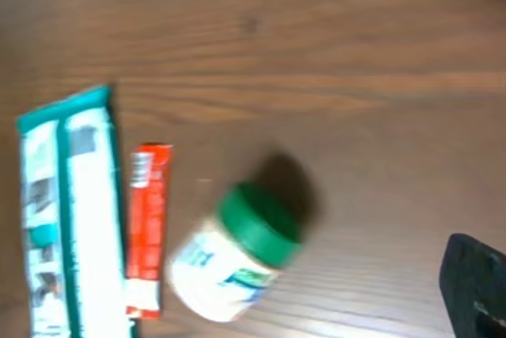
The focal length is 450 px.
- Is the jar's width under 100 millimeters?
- Yes
